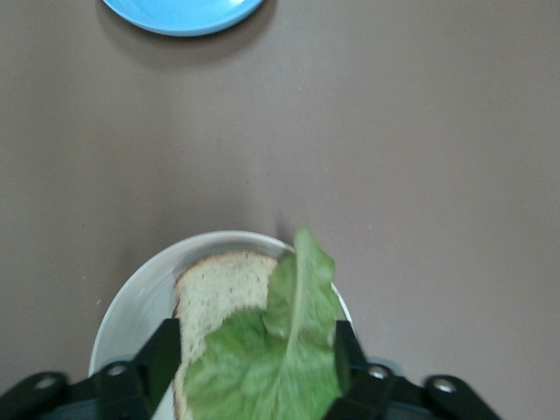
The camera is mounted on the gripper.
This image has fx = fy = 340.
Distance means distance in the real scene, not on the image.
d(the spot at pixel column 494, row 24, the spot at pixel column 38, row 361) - 557 mm
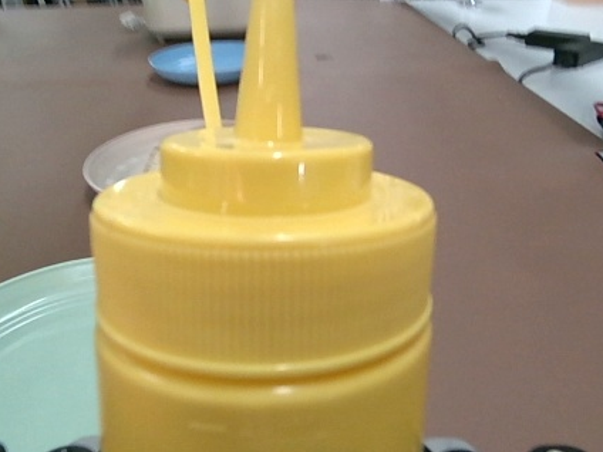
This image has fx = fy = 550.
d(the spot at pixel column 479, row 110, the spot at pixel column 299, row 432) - 697 mm
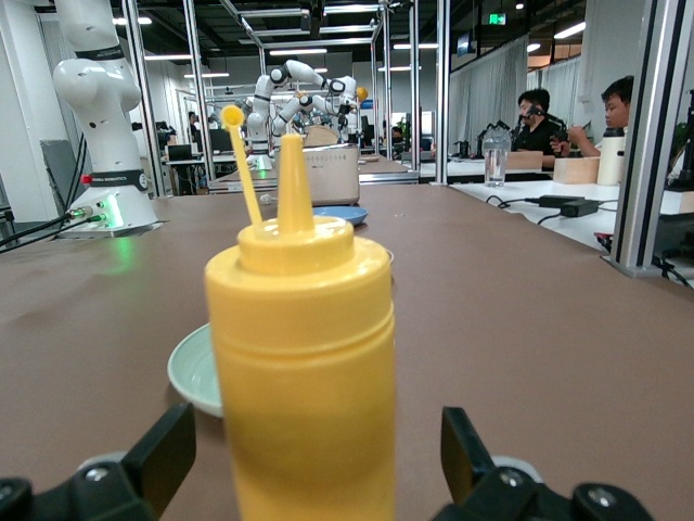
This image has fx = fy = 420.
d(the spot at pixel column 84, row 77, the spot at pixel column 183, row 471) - 1032 mm
